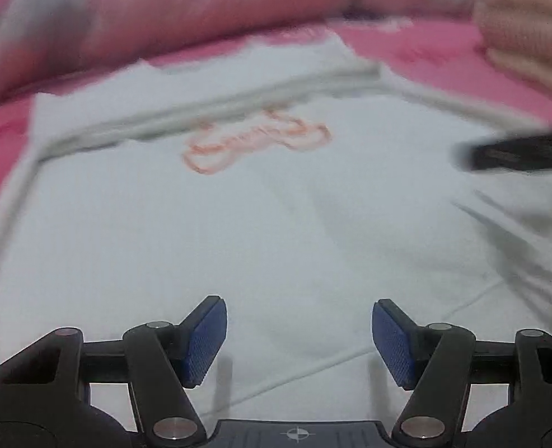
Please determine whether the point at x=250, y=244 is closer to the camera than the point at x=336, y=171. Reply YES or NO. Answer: YES
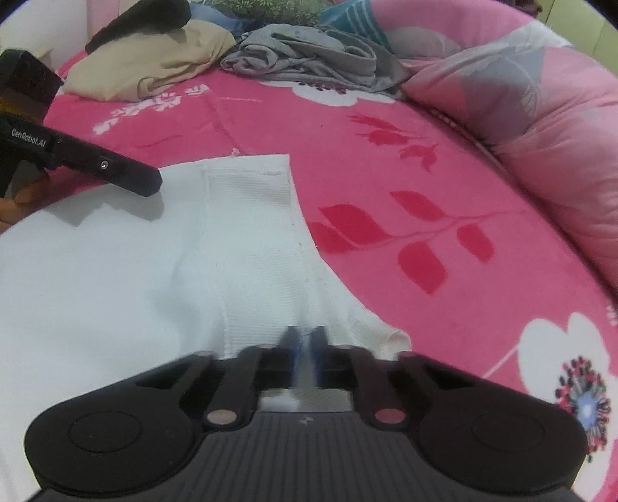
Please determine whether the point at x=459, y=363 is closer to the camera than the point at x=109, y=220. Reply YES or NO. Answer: NO
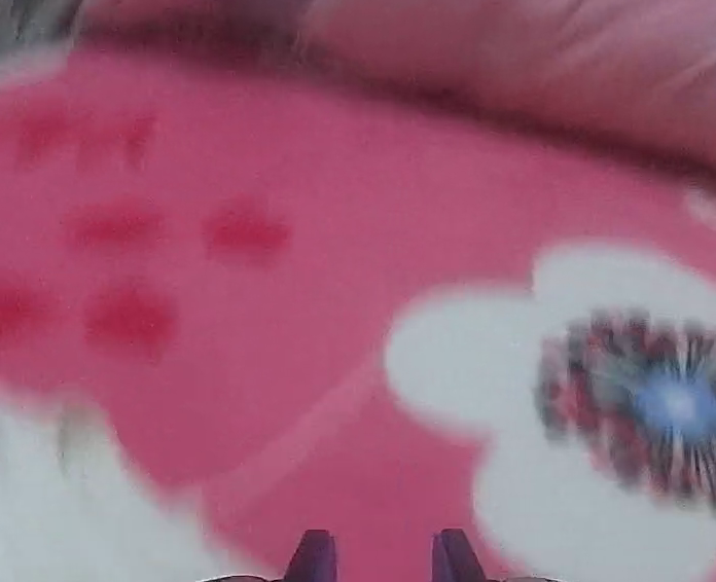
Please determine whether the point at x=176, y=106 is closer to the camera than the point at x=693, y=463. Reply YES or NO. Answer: NO
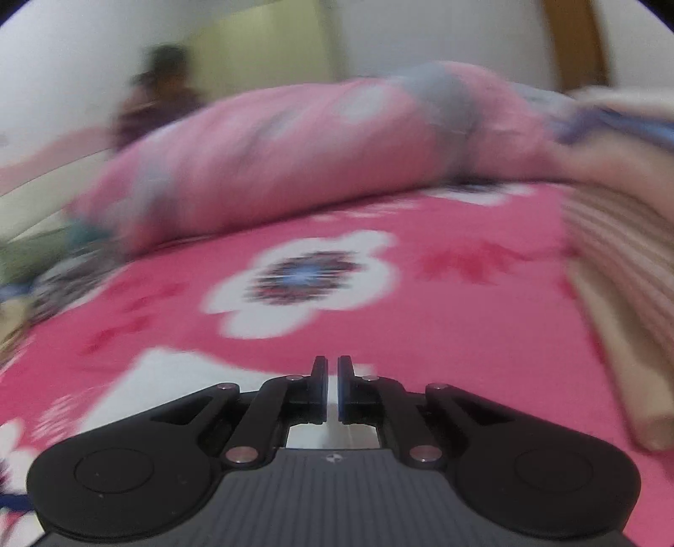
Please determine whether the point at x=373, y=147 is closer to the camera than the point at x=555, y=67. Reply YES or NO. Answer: YES
